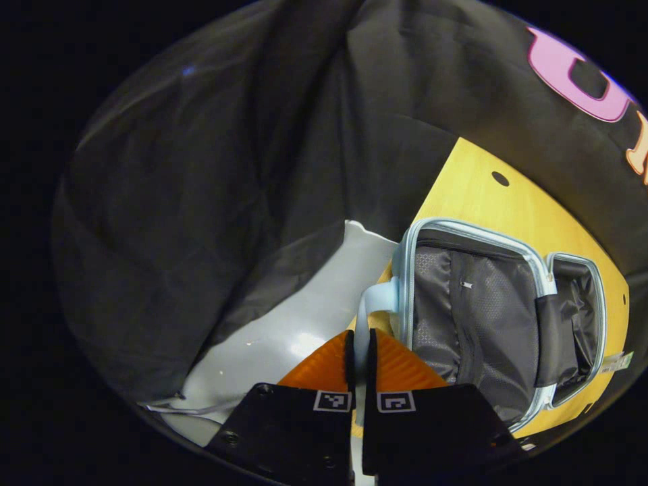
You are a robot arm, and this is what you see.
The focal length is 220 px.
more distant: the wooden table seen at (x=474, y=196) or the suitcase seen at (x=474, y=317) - the wooden table
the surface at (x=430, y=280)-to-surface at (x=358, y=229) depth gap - 87 centimetres
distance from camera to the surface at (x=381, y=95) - 47 centimetres
